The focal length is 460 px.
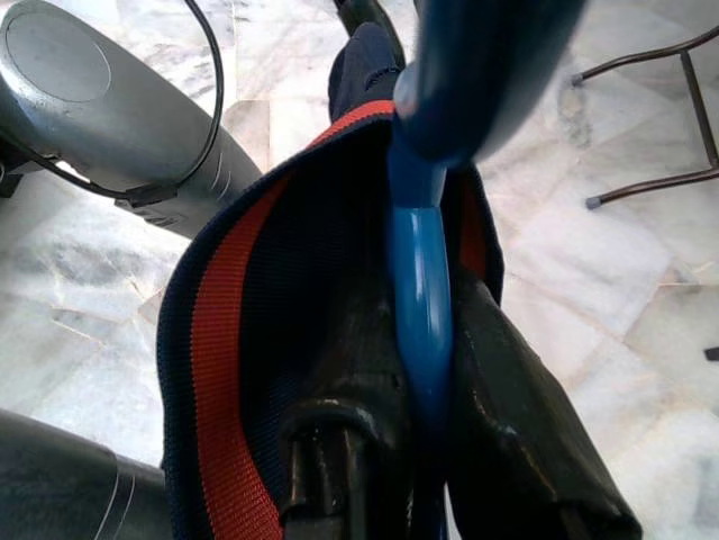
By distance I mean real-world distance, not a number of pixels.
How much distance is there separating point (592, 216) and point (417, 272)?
1.09 metres

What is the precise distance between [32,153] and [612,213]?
1081 millimetres

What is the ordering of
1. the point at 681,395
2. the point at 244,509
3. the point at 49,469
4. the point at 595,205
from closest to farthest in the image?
1. the point at 244,509
2. the point at 49,469
3. the point at 681,395
4. the point at 595,205

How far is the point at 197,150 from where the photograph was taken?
306mm

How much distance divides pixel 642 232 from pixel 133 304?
3.604ft

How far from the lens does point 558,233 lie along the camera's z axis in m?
1.00

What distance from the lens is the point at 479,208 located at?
0.319ft

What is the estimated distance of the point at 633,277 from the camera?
3.117ft

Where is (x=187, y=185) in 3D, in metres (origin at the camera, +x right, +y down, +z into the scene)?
(-0.119, -0.055, 0.311)

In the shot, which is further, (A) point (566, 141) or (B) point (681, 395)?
(A) point (566, 141)

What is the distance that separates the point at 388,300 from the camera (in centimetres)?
7.3

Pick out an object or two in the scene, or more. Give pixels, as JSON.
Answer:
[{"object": "glossy blue plastic hanger", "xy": [421, 282]}]

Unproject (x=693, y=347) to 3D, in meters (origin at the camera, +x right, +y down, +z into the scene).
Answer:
(0.656, 0.160, 0.885)

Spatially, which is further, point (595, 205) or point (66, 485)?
point (595, 205)

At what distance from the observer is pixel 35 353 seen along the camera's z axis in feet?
2.85

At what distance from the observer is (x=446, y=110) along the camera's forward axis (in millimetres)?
62

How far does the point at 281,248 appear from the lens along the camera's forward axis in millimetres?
104

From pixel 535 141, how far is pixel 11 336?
1.23 m
